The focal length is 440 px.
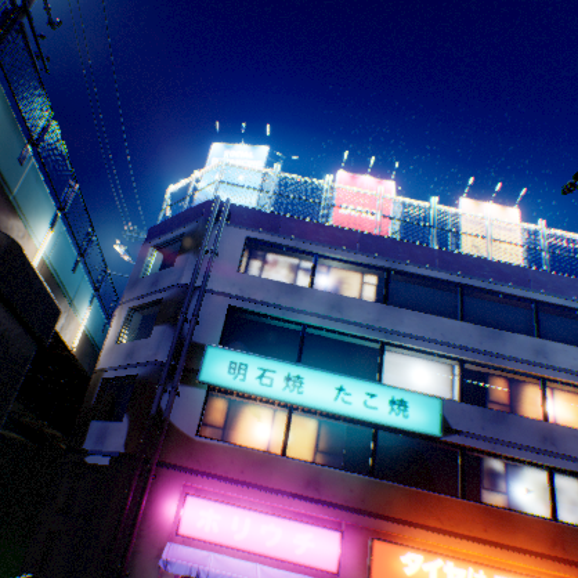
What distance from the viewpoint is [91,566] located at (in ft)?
34.7

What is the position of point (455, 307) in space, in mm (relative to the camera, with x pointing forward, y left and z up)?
(17635, -6117, -789)

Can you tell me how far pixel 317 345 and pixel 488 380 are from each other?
606cm

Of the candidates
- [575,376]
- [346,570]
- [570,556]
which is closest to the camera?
[346,570]

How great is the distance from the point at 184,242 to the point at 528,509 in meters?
14.4

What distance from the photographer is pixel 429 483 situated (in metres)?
14.1

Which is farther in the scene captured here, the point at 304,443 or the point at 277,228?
the point at 277,228

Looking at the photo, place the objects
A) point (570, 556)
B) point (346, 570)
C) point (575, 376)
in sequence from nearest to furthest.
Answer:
point (346, 570) → point (570, 556) → point (575, 376)

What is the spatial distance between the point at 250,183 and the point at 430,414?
11.9 metres

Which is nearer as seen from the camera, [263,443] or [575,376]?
[263,443]

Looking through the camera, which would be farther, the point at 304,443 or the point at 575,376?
the point at 575,376

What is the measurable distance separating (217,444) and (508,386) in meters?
10.3

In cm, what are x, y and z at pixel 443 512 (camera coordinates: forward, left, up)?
(1311, -442, -655)

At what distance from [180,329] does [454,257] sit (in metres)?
10.8

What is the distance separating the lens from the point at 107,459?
494 inches

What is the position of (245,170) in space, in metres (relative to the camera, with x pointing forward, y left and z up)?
(20.31, 2.07, 5.24)

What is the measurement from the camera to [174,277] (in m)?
15.8

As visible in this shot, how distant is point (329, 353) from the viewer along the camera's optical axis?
15743mm

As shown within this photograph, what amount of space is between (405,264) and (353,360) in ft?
14.0

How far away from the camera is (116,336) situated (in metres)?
16.1

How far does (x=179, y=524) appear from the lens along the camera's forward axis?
1158cm

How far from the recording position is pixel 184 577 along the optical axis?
11.3 metres

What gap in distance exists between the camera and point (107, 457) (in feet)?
41.4
